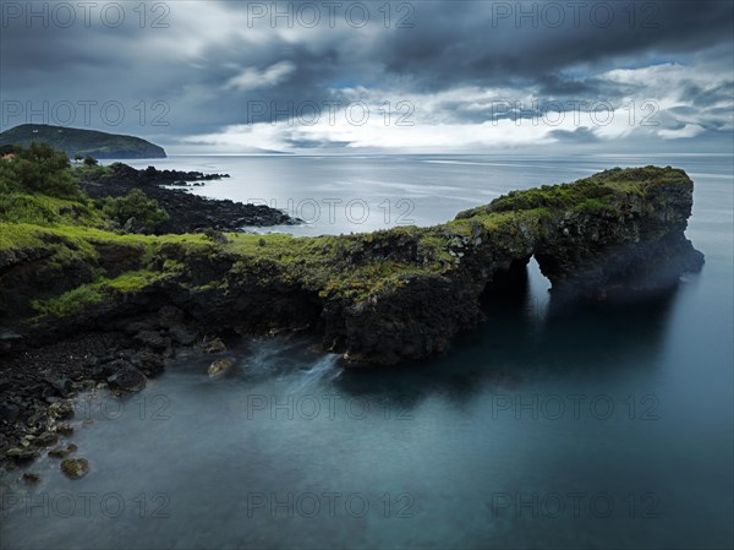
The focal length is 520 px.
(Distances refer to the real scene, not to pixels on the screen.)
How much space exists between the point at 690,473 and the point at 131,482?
29094mm

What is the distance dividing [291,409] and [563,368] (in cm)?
2124

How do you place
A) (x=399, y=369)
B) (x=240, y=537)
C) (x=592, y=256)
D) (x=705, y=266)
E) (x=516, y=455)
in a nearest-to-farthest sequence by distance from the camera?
1. (x=240, y=537)
2. (x=516, y=455)
3. (x=399, y=369)
4. (x=592, y=256)
5. (x=705, y=266)

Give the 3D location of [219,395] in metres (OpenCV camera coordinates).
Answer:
(-9.81, 7.98, 34.41)

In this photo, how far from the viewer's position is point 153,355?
37.5 metres

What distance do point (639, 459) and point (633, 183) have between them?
4042cm

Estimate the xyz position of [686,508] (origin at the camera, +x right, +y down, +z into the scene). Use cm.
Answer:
(1538, 1123, 2486)

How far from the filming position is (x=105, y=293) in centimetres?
4041

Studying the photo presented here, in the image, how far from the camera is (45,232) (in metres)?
40.8

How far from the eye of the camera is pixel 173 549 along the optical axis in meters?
22.3

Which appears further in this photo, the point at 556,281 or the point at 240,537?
the point at 556,281

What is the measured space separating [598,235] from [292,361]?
113 ft

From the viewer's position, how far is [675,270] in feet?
209

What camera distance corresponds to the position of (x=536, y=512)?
24.8m

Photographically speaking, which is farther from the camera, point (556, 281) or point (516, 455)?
point (556, 281)

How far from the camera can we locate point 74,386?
3338 cm

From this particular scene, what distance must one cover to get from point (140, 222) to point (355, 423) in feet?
162

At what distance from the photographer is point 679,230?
6312 centimetres

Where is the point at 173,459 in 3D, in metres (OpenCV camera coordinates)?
(-10.56, 10.06, 28.16)

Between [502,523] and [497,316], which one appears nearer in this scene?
[502,523]

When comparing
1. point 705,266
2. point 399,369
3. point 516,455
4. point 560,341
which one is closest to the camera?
point 516,455

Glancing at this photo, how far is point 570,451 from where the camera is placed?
29.6m

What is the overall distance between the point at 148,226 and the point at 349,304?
4223 cm
